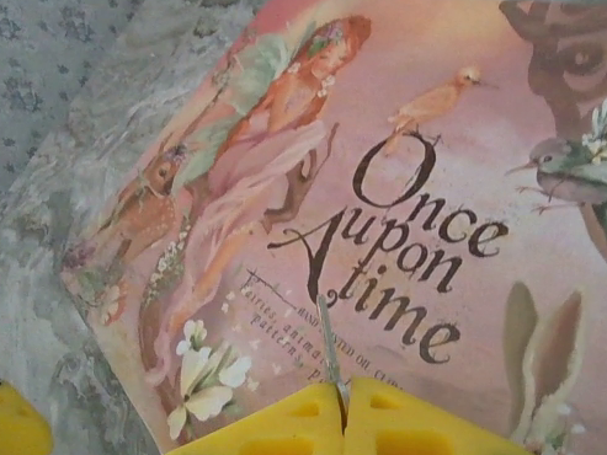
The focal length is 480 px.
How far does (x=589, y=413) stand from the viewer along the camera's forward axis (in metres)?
0.087

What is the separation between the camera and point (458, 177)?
13.0cm

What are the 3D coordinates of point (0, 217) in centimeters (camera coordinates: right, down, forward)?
(-33.2, -1.1, 54.8)

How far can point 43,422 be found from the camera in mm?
211

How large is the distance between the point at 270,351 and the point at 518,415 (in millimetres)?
70

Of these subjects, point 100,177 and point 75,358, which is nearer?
point 75,358

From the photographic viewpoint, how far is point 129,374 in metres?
0.168

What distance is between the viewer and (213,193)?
0.191 m

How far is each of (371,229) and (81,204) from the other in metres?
0.382

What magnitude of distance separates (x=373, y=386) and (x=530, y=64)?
0.344 ft

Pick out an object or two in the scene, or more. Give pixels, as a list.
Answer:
- thin metal strip (328,347)

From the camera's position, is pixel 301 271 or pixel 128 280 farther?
pixel 128 280

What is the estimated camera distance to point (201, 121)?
22.0 cm

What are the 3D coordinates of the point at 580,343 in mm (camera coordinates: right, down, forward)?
(57, 24, 94)

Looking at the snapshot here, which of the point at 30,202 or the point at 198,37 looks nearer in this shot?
the point at 198,37

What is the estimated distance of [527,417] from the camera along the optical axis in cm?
9.3

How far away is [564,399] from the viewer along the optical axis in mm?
91

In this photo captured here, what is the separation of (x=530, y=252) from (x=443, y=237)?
2.2cm
